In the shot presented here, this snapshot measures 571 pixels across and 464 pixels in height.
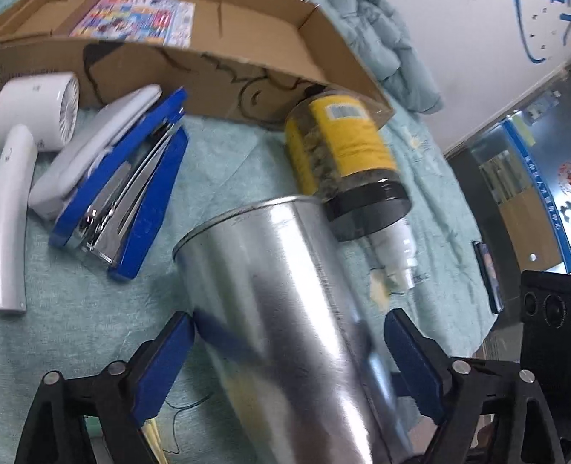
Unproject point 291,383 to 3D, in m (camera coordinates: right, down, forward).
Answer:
(0.002, 0.058, 0.089)

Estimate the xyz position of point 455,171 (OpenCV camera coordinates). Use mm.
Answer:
(1887, -686, 2427)

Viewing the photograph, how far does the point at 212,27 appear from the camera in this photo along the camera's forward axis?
0.32 m

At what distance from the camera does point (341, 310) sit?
4.08 inches

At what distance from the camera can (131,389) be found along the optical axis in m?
0.06

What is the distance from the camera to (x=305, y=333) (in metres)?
0.10

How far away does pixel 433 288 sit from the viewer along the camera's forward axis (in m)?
0.32

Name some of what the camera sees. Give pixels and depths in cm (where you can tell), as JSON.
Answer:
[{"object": "blue stapler", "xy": [126, 195], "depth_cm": 14.7}, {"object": "open cardboard box", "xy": [246, 46], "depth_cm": 33.2}, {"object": "shiny metal can", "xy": [284, 327], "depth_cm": 9.6}, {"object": "jar", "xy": [344, 153], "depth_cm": 20.4}, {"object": "colourful booklet", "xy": [135, 21]}, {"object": "teal cloth", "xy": [75, 349], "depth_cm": 11.1}]

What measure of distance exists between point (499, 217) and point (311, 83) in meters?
2.80

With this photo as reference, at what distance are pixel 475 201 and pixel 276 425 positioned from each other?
3006 mm

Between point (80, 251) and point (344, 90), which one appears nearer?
point (80, 251)

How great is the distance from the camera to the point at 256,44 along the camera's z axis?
353mm

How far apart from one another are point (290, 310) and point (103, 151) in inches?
5.43

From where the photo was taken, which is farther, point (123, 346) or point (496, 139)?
point (496, 139)

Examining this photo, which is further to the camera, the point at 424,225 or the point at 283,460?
the point at 424,225

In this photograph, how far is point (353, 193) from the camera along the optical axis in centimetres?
19.6

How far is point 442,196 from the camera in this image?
50.6 cm

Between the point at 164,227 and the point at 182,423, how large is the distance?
0.457 feet
